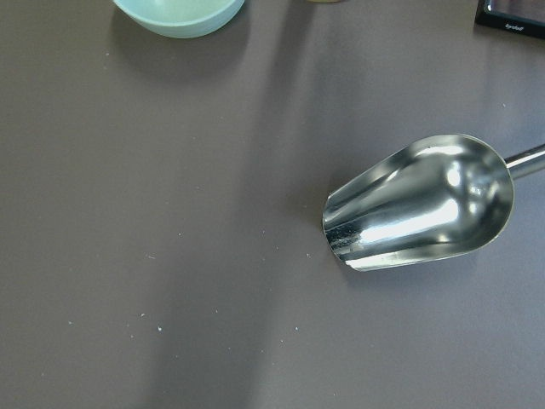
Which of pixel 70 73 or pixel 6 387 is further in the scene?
pixel 70 73

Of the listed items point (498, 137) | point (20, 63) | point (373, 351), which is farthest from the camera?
point (20, 63)

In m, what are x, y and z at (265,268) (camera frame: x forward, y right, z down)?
(0.345, -0.007, 0.058)

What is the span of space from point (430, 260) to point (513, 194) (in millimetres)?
82

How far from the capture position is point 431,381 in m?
0.328

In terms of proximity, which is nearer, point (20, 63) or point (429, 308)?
point (429, 308)

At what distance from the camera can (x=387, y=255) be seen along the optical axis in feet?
1.080

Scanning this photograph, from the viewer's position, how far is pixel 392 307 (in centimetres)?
33.7

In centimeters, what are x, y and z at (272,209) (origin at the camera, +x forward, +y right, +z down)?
(35.3, -0.1, 0.5)

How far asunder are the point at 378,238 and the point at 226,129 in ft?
0.550

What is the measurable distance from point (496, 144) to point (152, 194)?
1.032 ft

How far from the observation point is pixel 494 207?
12.43 inches

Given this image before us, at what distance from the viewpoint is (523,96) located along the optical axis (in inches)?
14.13

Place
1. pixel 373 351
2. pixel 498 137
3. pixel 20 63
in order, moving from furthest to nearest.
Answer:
pixel 20 63 → pixel 498 137 → pixel 373 351

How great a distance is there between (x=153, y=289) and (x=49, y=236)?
107 millimetres

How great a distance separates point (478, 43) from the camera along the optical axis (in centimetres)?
36.8

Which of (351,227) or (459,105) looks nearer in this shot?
(351,227)

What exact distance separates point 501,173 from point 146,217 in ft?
0.987

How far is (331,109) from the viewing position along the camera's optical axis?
36.3cm

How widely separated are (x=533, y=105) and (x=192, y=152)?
31.4 cm

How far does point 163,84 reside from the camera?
0.372 m

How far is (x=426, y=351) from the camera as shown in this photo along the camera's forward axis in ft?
1.087

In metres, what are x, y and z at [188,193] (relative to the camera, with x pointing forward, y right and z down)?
(0.357, -0.077, -0.008)
